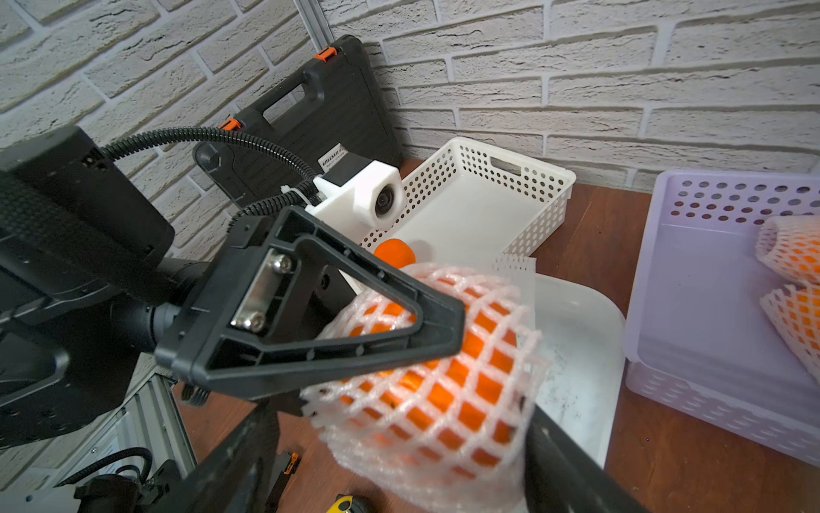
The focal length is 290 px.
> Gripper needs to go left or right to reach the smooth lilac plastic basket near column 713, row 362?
Right, judging by the image.
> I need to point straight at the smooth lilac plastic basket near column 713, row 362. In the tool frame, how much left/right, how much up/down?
The gripper should go 32.3 centimeters to the right and 13.7 centimeters down.
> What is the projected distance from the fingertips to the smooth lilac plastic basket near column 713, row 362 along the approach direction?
15.6 centimeters or so.
